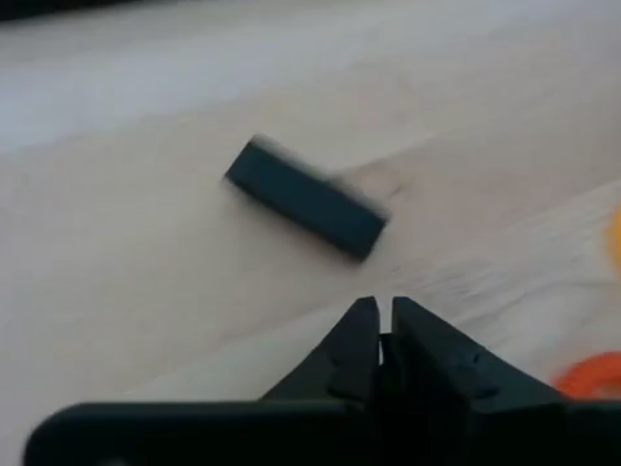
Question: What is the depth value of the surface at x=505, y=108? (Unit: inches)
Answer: about 7.4 inches

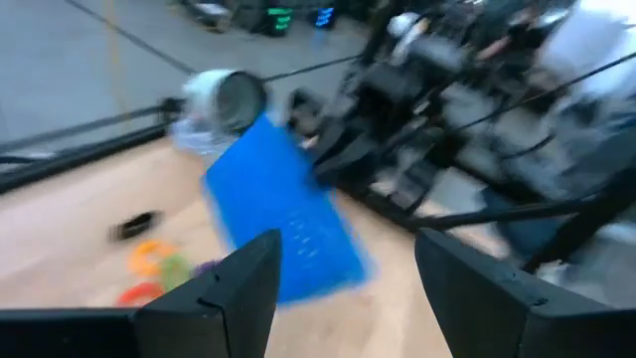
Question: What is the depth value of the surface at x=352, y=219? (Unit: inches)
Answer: about 24.7 inches

